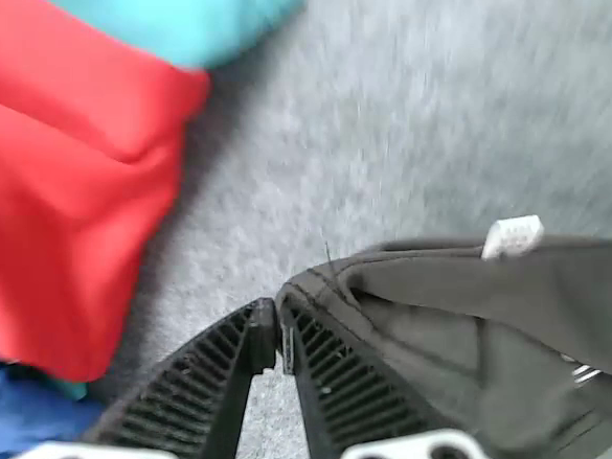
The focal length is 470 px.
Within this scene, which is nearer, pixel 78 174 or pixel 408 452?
pixel 408 452

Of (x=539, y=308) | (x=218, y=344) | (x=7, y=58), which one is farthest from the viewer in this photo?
(x=539, y=308)

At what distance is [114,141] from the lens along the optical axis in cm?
17.9

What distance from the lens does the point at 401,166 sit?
22.6cm

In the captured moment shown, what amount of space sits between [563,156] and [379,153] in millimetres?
84

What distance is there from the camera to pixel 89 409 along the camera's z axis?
21.4 cm

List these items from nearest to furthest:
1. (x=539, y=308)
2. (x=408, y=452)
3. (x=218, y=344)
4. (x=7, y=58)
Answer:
(x=408, y=452), (x=218, y=344), (x=7, y=58), (x=539, y=308)

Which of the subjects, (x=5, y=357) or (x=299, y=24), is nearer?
(x=5, y=357)

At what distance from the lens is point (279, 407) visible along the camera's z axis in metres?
0.24

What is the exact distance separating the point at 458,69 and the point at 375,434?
18.2cm

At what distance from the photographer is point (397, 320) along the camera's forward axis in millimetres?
210

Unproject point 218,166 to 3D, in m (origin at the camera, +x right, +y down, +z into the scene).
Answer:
(-0.042, -0.030, 0.228)

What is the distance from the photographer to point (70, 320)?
0.20 metres

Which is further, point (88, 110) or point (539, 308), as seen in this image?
point (539, 308)

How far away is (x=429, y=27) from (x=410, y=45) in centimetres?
1.1

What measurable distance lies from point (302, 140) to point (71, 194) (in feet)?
0.34

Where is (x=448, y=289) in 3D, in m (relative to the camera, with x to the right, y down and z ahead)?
(0.060, 0.025, 0.203)

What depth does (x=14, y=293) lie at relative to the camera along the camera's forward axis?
0.567 ft

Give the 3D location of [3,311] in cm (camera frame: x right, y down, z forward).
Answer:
(-10.9, 2.9, 17.0)

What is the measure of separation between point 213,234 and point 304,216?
0.05m

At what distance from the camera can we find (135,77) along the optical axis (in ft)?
0.57

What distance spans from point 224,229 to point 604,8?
19.9cm

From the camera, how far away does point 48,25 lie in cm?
16.5
